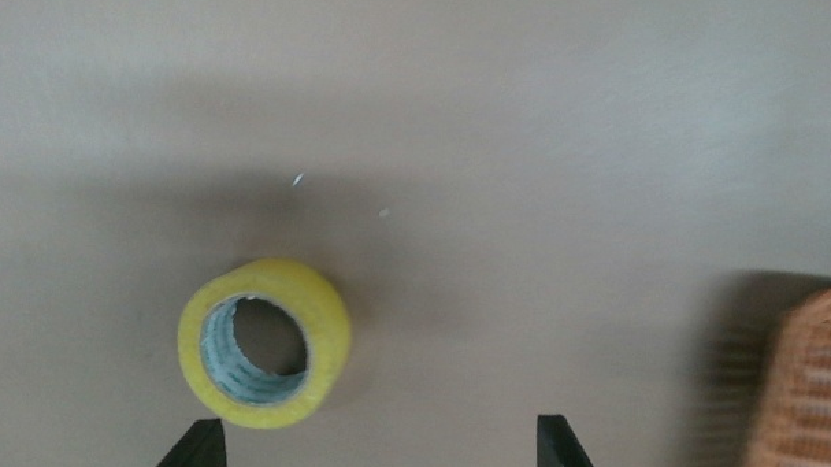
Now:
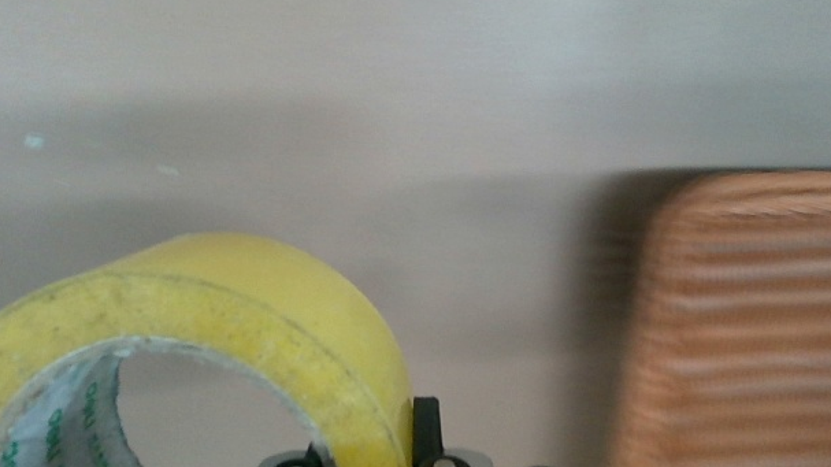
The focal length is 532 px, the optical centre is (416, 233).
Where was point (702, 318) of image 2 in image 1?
out of view
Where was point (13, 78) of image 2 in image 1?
[304, 136]
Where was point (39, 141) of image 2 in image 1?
[309, 181]
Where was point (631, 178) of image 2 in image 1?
[769, 276]
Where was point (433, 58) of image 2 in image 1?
[607, 156]
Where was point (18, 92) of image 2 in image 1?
[305, 145]
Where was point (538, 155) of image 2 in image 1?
[685, 244]
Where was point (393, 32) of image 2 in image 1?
[579, 133]
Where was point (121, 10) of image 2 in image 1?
[386, 98]
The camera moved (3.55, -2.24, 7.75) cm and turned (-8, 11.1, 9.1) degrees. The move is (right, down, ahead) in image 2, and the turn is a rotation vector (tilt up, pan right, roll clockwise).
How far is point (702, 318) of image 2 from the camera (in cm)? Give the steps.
In image 1: out of view, so can't triangulate
Depth ~ 32.9 cm
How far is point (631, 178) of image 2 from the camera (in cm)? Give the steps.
In image 1: (769, 276)
Lens distortion: small
Corrected for the turn = (769, 276) rotated by (8, -11.1, -9.1) degrees = (634, 158)
Shift in y = 158 - 178 = -20 px
Pixels from centre = 158 - 233 = -75 px
Depth = (focal length * move down - pixels from centre * move ahead) / shift = (532 * (-2.24) - (-75) * 7.75) / (-20) = (-1191.68 - (-581.25)) / (-20) = -610.43 / (-20) = 30.5 cm
